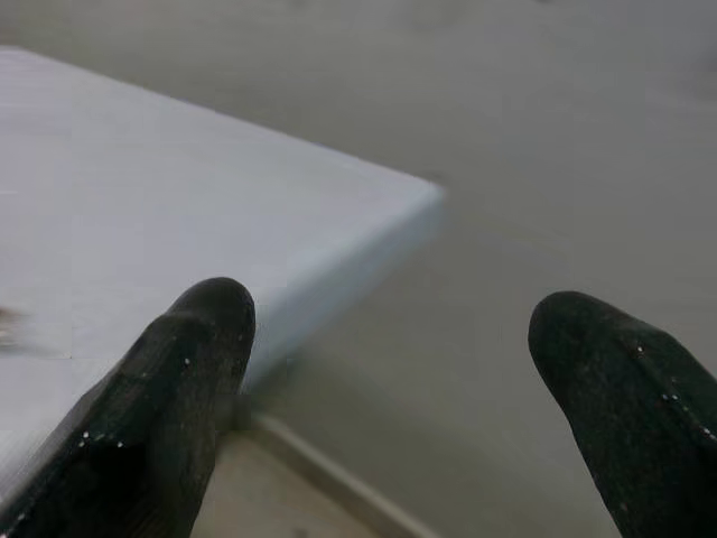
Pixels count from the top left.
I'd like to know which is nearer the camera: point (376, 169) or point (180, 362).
Point (180, 362)
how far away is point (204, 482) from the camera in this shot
7.7 centimeters
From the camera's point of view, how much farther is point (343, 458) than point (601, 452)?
73.4 centimeters
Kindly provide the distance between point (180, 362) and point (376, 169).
37.8 centimeters
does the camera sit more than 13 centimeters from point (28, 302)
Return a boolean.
True
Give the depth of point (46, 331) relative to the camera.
19.0 centimeters
